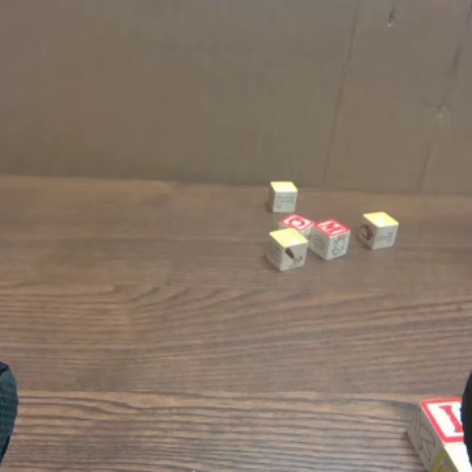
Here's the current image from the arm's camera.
Set the gripper width for the pale wooden letter cube at <289, 243>: how wide is it? Approximately 3.6 cm.
What's the straight distance from the pale block at <329, 231> over to the pale wooden letter cube at <289, 243>? Approximately 5.5 cm.
Give me the range from the camera to the pale wooden letter cube at <289, 243>. Approximately 42.5 cm.
